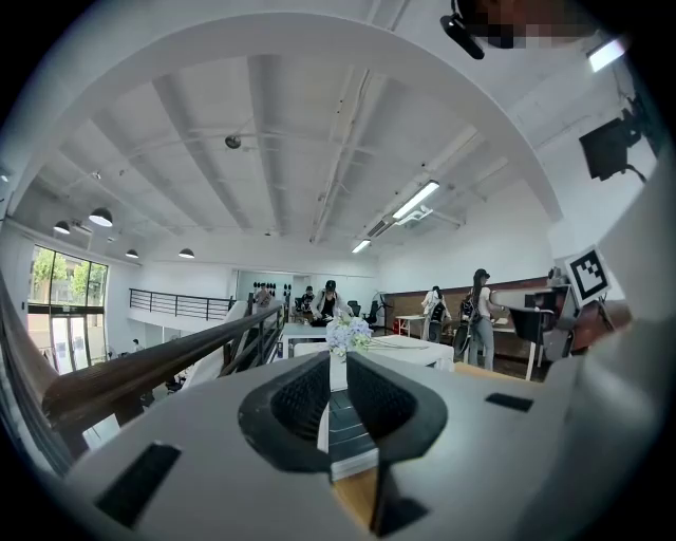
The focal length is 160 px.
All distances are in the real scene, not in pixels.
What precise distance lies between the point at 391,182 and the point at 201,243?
682.7 centimetres

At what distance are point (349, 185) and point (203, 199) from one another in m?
4.097

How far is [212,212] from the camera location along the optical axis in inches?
169.34

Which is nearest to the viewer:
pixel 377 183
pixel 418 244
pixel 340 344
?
pixel 340 344

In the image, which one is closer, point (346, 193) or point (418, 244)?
point (346, 193)

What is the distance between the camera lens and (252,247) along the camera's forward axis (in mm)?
5763

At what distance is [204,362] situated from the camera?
7.523ft

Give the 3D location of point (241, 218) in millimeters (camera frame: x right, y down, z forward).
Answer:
(-3250, -1839, 4838)

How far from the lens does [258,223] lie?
17.320ft

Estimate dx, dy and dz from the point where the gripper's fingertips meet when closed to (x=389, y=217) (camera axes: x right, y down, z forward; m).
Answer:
(1.136, -1.239, 3.144)

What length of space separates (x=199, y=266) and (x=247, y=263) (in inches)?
78.93

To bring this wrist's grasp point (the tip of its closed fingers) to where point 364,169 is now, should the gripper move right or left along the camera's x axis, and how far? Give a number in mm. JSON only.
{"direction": "right", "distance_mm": 535}

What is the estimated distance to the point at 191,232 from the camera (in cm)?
497.5

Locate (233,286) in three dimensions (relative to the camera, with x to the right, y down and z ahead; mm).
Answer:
(-3989, 590, 5582)

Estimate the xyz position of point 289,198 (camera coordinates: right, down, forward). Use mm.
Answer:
(-1195, -1901, 3805)

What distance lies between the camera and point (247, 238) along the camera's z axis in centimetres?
571.9

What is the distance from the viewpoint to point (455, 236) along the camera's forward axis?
3.283 metres

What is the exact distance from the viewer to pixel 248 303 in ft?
18.050

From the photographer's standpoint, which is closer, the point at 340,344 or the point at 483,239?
the point at 340,344

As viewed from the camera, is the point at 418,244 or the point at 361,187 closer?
the point at 361,187

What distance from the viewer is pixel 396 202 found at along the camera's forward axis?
3.385m

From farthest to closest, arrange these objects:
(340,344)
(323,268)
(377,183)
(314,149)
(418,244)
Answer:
(323,268)
(418,244)
(377,183)
(314,149)
(340,344)

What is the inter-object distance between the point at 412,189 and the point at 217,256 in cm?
672.9

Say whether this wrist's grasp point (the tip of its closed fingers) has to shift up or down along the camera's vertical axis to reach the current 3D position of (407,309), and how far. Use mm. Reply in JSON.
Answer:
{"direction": "down", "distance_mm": 1159}

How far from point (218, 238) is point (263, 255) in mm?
1993

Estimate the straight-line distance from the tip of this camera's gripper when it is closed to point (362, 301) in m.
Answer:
6.630

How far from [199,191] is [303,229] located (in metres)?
3.542
